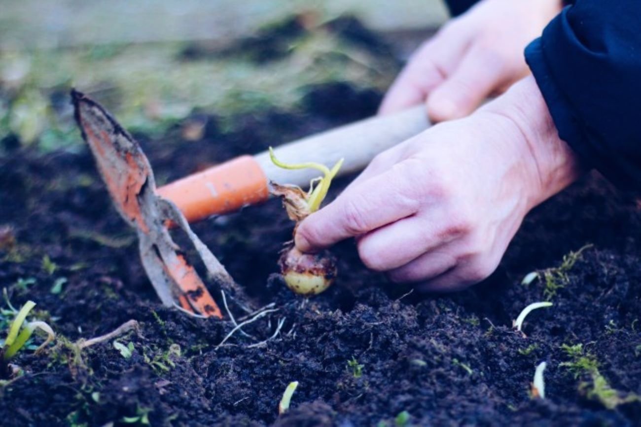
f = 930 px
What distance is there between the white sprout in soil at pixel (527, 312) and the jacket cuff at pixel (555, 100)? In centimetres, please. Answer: 13.8 cm
